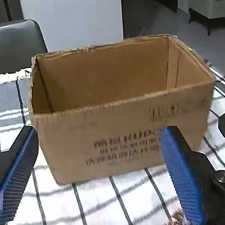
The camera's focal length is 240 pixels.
**i need the depth for the spot at (74, 183)
(in cm) Return JSON.**
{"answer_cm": 36.1}

**Find the distance between the spot at (171, 25) and the camera. (in cm) Return JSON.**
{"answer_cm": 239.8}

**Depth estimate for the spot at (196, 69), please. (in cm) Return JSON.**
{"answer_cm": 32.2}

**Report the point-to-point distance between the spot at (196, 69) and the spot at (49, 107). (in cm) Return JSON.**
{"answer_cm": 25.4}

